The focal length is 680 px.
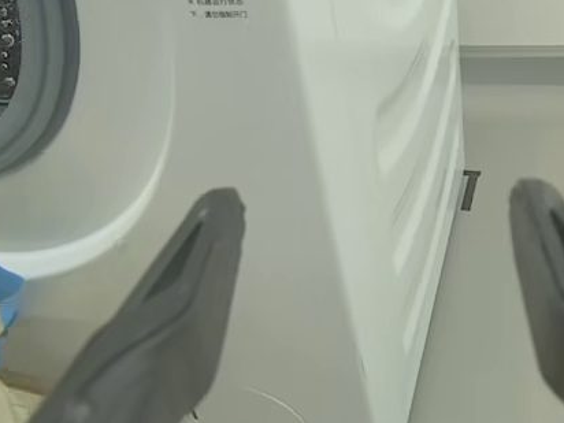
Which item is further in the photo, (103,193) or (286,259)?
(103,193)

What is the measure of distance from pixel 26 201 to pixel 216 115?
19.2cm

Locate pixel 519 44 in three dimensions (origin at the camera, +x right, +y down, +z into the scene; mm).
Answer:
(300, -209, 808)

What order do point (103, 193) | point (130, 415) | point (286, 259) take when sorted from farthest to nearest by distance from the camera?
point (103, 193) > point (286, 259) > point (130, 415)

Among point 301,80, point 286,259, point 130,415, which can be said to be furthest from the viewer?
point 286,259

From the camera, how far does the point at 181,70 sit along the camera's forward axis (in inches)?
12.76

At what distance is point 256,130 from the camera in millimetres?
334

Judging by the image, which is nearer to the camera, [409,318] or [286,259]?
[286,259]

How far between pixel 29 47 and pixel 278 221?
162 millimetres

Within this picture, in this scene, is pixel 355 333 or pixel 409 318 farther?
pixel 409 318

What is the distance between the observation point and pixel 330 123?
0.340m

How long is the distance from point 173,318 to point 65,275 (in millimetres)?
409

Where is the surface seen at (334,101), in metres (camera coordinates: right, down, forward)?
(0.027, -0.055, 0.341)

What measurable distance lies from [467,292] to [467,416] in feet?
0.418

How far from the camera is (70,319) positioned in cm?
51.1

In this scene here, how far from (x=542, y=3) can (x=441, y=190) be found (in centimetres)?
31.6

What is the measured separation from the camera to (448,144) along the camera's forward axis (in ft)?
2.171

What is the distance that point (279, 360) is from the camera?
0.459 metres

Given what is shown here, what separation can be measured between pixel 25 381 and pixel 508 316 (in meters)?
0.403

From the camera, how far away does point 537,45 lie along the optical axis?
31.64 inches

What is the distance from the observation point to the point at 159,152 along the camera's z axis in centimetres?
36.8

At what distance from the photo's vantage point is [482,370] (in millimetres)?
593

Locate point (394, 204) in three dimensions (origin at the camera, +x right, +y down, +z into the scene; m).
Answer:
(0.080, -0.004, 0.473)
